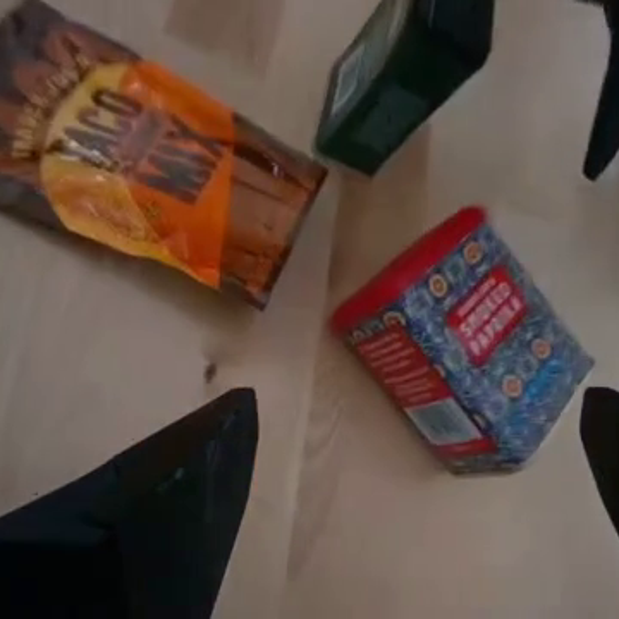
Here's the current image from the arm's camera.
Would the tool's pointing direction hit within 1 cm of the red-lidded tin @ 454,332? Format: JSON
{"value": false}

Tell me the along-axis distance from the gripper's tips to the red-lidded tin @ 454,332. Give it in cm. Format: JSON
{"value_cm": 8.2}

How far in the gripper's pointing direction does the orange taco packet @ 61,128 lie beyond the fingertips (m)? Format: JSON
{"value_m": 0.096}

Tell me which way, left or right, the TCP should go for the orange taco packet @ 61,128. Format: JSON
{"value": "left"}

